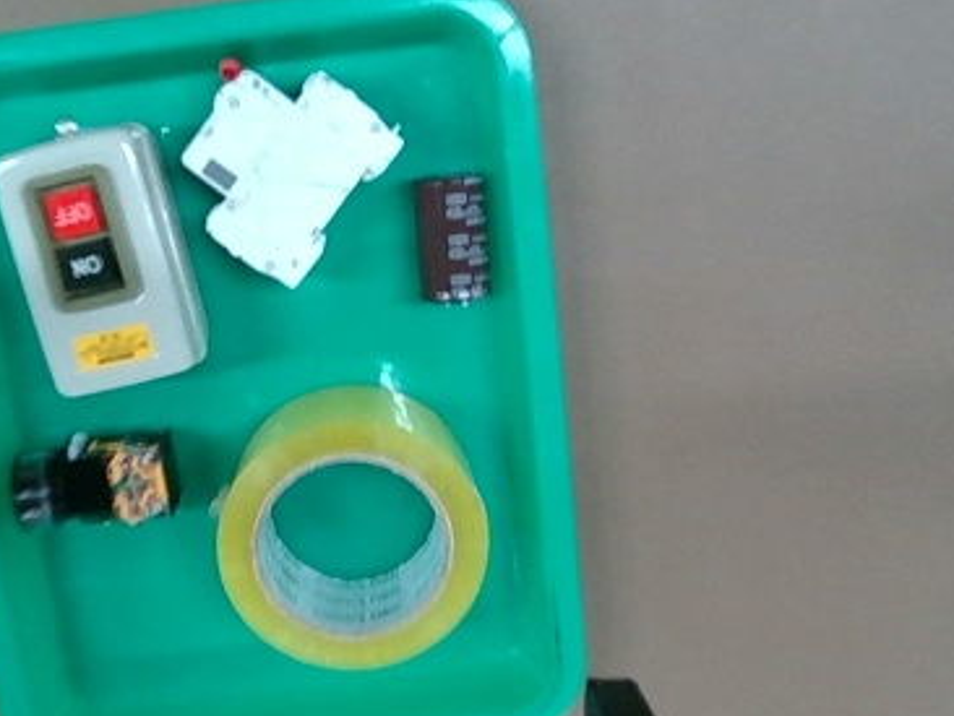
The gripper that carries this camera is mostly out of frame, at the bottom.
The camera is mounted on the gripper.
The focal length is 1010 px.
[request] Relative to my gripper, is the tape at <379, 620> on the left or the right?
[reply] right
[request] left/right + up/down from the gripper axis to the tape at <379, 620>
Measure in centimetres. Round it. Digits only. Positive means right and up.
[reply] (2, -9)
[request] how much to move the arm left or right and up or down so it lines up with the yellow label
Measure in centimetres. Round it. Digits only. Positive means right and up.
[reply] (-8, 3)
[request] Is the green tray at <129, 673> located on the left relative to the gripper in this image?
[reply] Yes
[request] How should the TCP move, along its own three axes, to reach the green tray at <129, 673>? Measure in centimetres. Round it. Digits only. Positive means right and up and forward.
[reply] (-10, -13, 30)
